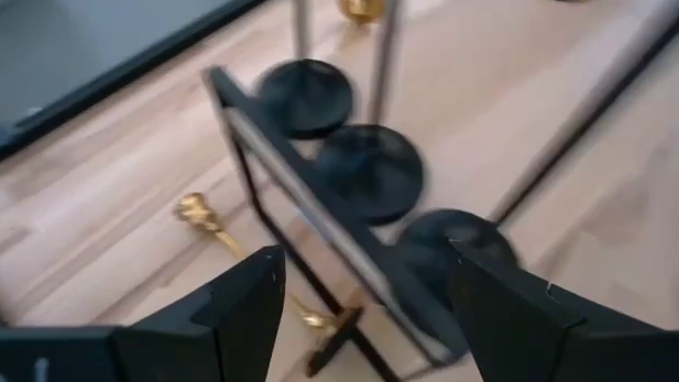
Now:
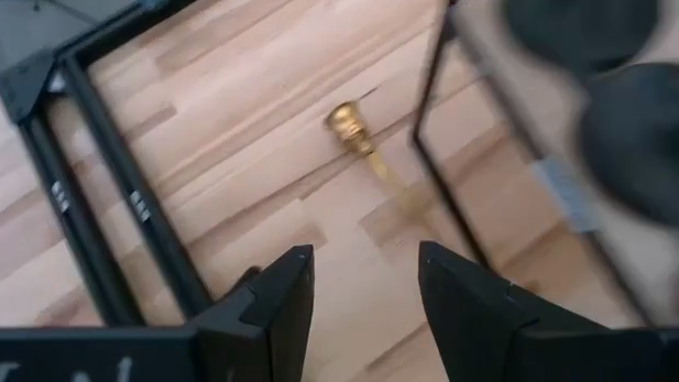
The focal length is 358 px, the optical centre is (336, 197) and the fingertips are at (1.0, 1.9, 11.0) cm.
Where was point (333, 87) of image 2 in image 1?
[185, 185]
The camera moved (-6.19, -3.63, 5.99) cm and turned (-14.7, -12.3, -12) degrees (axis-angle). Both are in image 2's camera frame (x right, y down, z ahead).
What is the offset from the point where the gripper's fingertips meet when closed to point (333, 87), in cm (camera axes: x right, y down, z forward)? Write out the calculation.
Same point in image 1: (185, 185)
Lens distortion: small
With the camera's turn undone = (185, 185) rotated by (14.7, 12.3, 12) degrees = (279, 71)
Disparity in x = 279 - 333 = -54 px
Pixels from centre = 279 - 336 = -57 px
Depth = (focal length · move right - pixels from centre · move ahead) / disparity = (358 · (-6.19) - (-57) · 5.99) / (-54) = (-2216.02 - (-341.43)) / (-54) = -1874.59 / (-54) = 34.7 cm
Right of the camera = (x - centre x) · depth / focal length = (333 - 336) · 34.7 / 358 = -0.3 cm
Down from the camera = (y - centre y) · depth / focal length = (87 - 197) · 34.7 / 358 = -10.7 cm
Offset = (right, down, depth) - fingertips = (-0.3, -10.7, 34.7) - (1.0, 1.9, 11.0) = (-1.3, -12.6, 23.7) cm
Between the fingers? no
